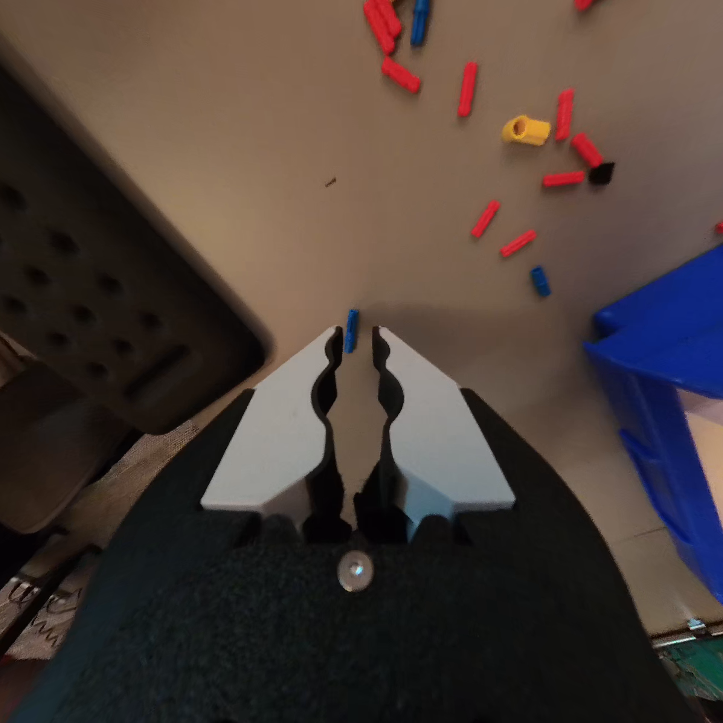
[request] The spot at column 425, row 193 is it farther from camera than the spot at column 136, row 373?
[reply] no
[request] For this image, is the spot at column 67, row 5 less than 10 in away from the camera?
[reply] yes
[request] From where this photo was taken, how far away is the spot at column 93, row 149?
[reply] around 5 in
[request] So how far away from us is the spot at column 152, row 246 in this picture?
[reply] around 5 in
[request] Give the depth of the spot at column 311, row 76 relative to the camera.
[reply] around 5 in
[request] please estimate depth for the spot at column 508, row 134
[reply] around 5 in
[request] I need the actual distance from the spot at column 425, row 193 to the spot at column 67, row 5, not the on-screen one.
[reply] around 6 in
